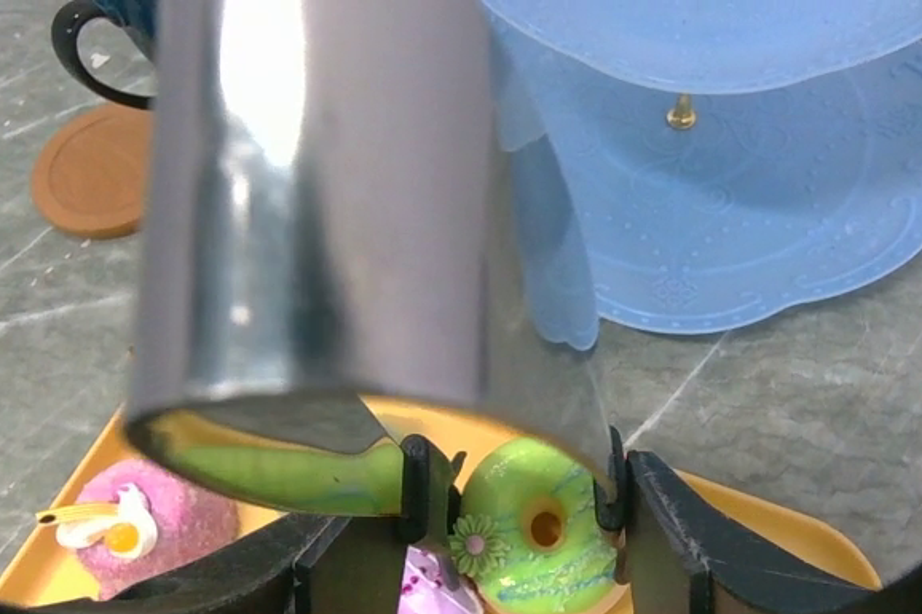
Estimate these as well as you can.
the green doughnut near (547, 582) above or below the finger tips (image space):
below
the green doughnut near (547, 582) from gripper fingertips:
2.5 cm
